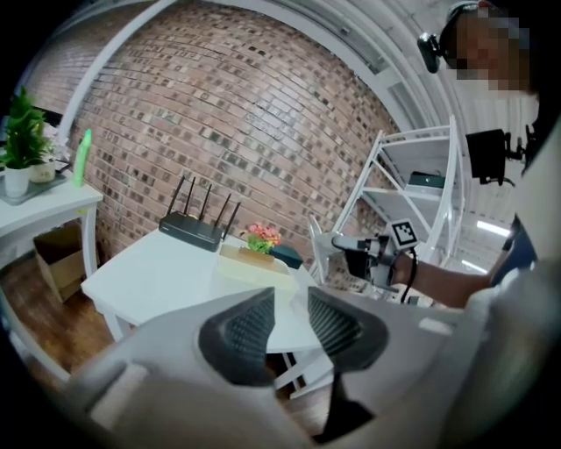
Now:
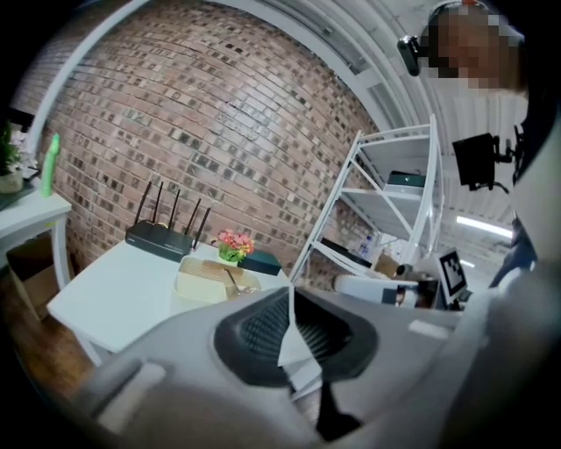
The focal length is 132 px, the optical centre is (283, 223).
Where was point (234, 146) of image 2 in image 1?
[262, 145]
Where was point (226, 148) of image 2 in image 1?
[254, 147]
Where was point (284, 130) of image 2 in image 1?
[308, 130]
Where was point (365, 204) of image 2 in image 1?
[385, 204]
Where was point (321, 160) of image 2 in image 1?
[343, 159]
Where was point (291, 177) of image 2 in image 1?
[315, 176]
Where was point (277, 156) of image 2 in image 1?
[302, 155]
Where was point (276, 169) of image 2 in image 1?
[301, 168]
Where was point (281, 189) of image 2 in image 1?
[305, 187]
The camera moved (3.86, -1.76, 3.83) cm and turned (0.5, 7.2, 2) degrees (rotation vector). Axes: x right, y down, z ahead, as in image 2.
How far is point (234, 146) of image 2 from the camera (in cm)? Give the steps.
Match in image 1: (262, 145)
Lens distortion: too large to triangulate
Estimated depth: about 59.8 cm
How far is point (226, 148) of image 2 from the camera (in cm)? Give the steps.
Match in image 1: (254, 147)
Lens distortion: too large to triangulate
Estimated depth: about 58.6 cm
